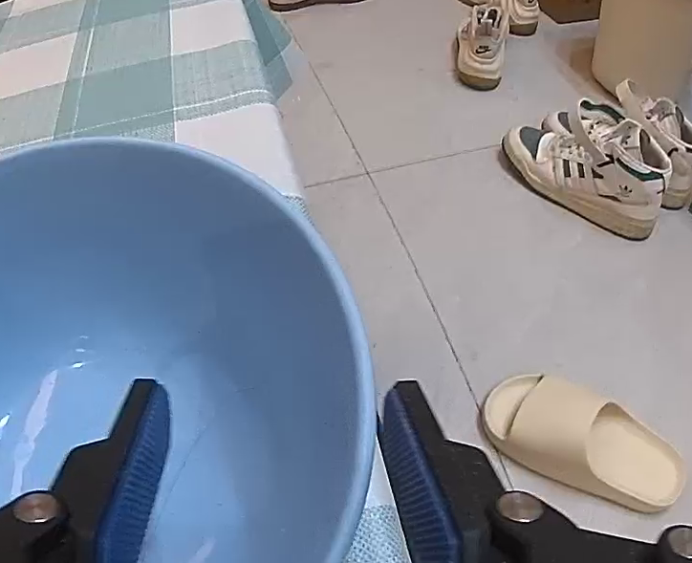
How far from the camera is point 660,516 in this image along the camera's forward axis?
0.654 m

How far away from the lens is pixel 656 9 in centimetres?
97.6

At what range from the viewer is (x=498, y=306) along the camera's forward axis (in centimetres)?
85.9

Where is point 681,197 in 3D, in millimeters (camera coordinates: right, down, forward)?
(615, -143, 937)

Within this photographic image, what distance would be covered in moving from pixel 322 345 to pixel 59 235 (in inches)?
4.22

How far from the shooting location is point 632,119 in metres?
0.881

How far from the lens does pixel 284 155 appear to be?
0.318 m

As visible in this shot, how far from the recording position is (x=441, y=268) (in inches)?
35.50

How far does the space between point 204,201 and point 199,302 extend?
3.5 centimetres

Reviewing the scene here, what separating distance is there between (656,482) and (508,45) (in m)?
1.044

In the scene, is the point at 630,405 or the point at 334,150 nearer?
the point at 630,405

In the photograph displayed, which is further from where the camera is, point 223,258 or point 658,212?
point 658,212

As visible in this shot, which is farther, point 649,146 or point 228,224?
point 649,146

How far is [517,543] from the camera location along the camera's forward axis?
0.245ft

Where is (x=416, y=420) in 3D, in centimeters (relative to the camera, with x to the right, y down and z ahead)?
(1.3, 2.6, 10.7)

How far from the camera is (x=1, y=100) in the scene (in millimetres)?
362

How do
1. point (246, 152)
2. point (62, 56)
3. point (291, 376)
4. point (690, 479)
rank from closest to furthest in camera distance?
point (291, 376)
point (246, 152)
point (62, 56)
point (690, 479)

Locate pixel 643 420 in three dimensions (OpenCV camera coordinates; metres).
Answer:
(0.425, 0.197, 0.740)

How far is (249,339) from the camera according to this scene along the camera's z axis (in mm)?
179

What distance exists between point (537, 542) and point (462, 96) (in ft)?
3.906

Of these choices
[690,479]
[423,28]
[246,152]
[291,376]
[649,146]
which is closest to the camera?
[291,376]

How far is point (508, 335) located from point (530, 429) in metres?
0.170

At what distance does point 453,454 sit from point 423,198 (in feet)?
3.013
